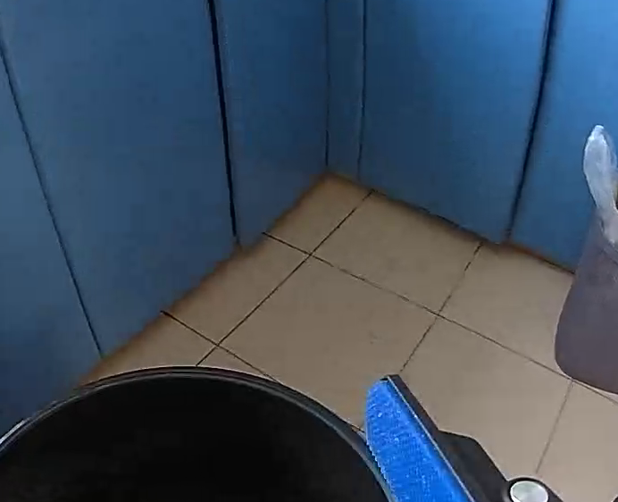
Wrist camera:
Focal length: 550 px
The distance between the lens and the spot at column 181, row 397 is 285 millimeters.
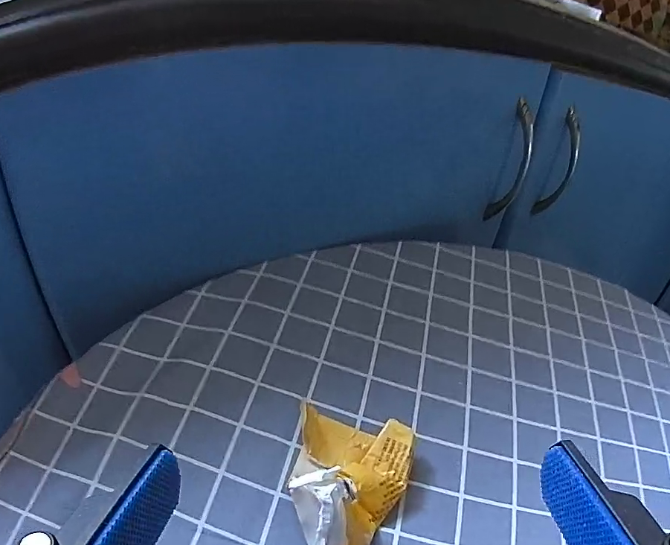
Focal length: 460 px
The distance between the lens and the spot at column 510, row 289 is 303 millimeters.
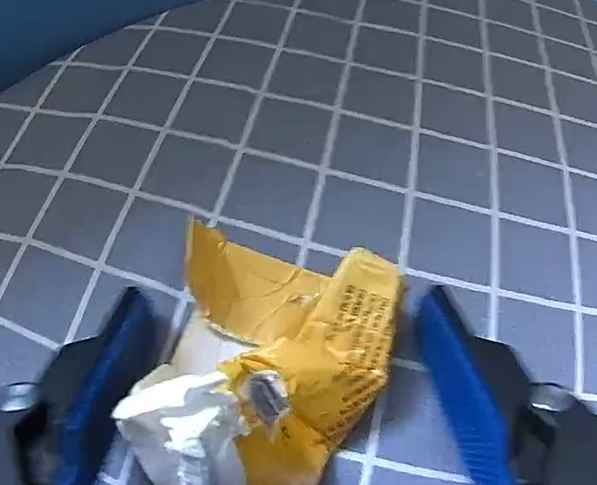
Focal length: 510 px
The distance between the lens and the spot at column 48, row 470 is 67 millimeters.
